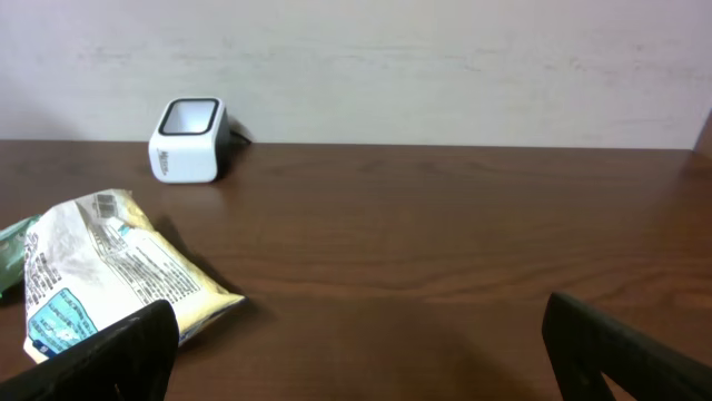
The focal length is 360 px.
Measured at the fingertips, my distance to the white barcode scanner at (189, 144) is 44.1 cm.
